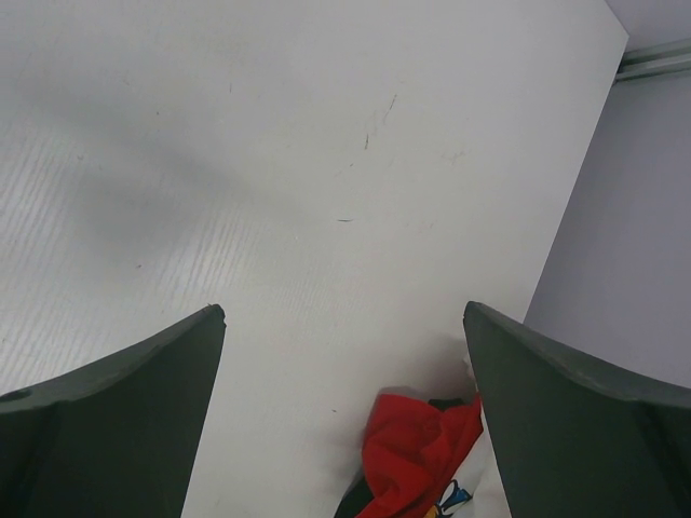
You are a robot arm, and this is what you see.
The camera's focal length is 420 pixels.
Query: Guess how far the surface at (523, 425) is from the lens. Give it in cm. Number only.
Result: 10.2
Query: Guess how far the red tee seen at (416, 441) is from the lens. Give it in cm. Number only.
Result: 38.3
Query: Guess how far the surface at (133, 272) is from the lens. Give it in cm. Number only.
Result: 27.9
Query: Guess how far the surface at (550, 139) is from the lens. Give it in cm. Number only.
Result: 47.3
